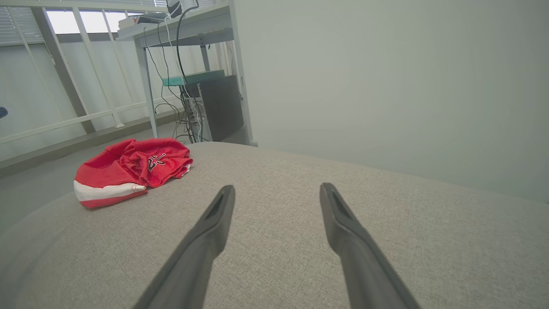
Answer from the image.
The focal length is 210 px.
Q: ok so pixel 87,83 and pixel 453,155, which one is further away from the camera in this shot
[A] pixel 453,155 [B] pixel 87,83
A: B
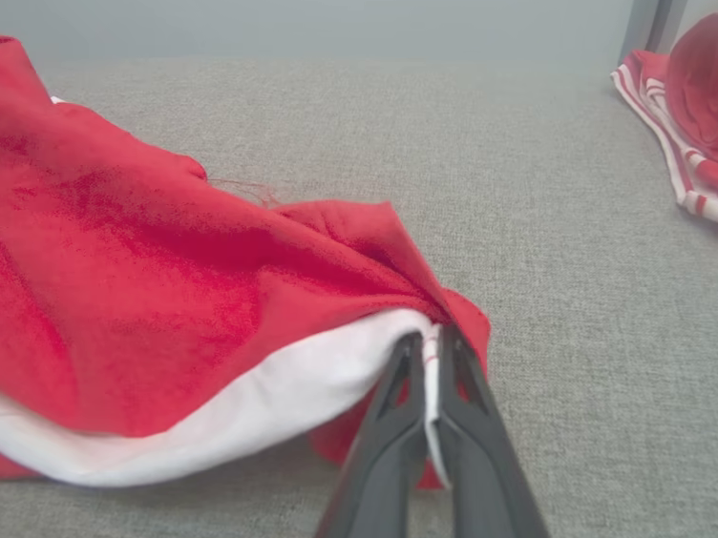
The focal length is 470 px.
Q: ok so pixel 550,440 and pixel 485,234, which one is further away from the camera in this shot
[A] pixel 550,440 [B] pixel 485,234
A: B
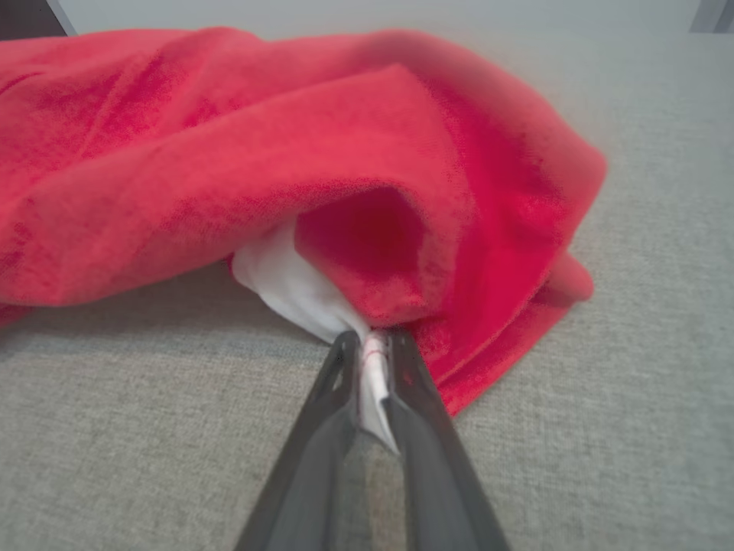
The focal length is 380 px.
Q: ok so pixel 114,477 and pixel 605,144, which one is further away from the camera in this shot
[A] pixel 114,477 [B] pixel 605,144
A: B
